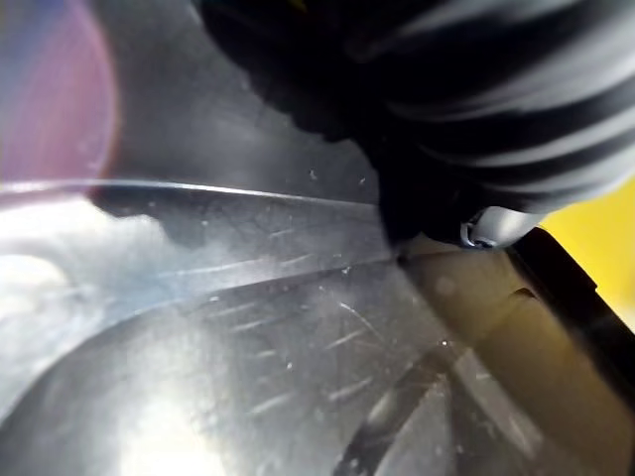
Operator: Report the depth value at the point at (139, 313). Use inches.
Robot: 3.2 inches
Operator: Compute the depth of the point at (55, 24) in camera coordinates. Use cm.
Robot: 8.7 centimeters
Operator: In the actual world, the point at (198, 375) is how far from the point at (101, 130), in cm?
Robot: 7.8 centimeters
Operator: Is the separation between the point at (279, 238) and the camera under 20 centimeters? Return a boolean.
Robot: true
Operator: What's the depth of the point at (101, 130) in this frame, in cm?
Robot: 9.4 centimeters
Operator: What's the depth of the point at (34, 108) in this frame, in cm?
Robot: 10.1 centimeters
